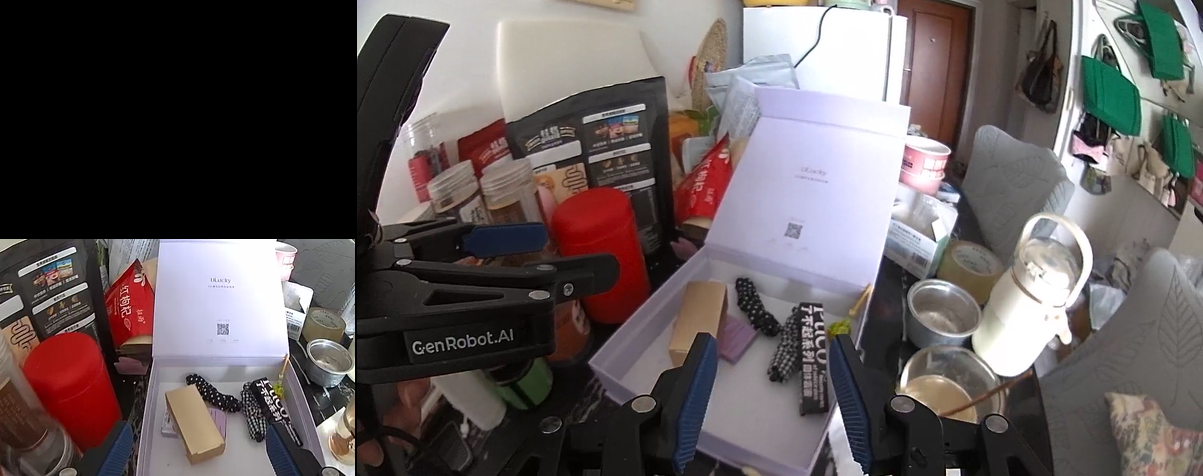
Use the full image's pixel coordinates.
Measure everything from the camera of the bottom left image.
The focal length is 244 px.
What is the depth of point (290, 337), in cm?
52.0
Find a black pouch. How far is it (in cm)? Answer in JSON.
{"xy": [31, 283], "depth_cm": 25.0}
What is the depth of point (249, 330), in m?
0.390
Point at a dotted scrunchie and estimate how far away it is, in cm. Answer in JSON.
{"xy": [214, 394], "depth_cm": 36.6}
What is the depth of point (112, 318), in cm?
40.6
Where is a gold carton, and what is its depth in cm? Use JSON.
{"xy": [198, 426], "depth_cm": 29.2}
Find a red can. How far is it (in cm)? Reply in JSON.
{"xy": [67, 386], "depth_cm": 22.6}
